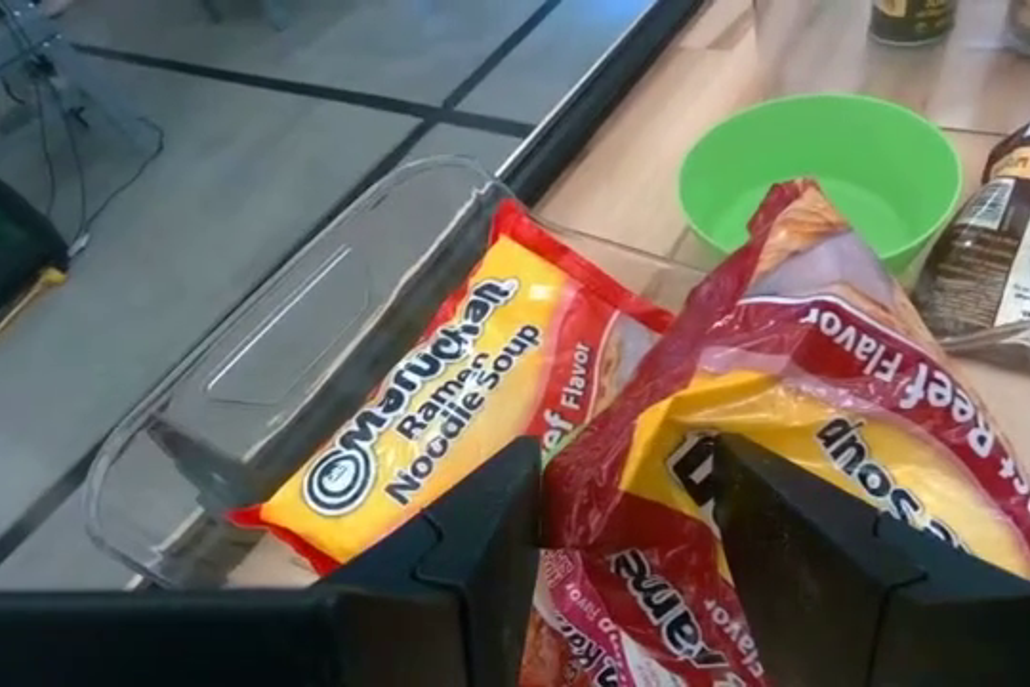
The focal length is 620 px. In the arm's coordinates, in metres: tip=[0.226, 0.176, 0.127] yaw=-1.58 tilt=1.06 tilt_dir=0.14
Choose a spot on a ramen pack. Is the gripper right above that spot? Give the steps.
Ramen pack: pixel (807, 439)
Spot straight below the gripper: (637, 457)
Offset right in the image ≈ 0.029 m
Offset up in the image ≈ -0.002 m
Image right, in the arm's axes = (cos(yaw), sin(yaw)) = (cos(-1.58), sin(-1.58)) = (-0.009, -1.000)
Image up, in the arm's axes = (-sin(yaw), cos(yaw)) = (1.000, -0.009)
Move = offset right · image right + offset up · image up = 0.029 · (-0.009, -1.000) + (-0.002) · (1.000, -0.009) = (-0.002, -0.029) m
New position = tip + move = (0.226, 0.176) + (-0.002, -0.029) = (0.224, 0.147) m
Distance to move = √((-0.002)² + (-0.029)²) = 0.029 m
Lined up (within 0.02 m)? 0.029 ≥ 0.02, so no
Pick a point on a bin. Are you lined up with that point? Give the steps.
Bin: pixel (288, 363)
Spot straight below the gripper: (637, 457)
Offset right in the image ≈ -0.140 m
Offset up in the image ≈ 0.090 m
Image right, in the arm's axes = (cos(yaw), sin(yaw)) = (cos(-1.58), sin(-1.58)) = (-0.009, -1.000)
Image up, in the arm's axes = (-sin(yaw), cos(yaw)) = (1.000, -0.009)
Move = offset right · image right + offset up · image up = -0.140 · (-0.009, -1.000) + 0.090 · (1.000, -0.009) = (0.091, 0.139) m
New position = tip + move = (0.226, 0.176) + (0.091, 0.139) = (0.317, 0.315) m
Distance to move = √(0.091² + 0.139²) = 0.166 m
Lined up (within 0.02 m)? 0.166 ≥ 0.02, so no
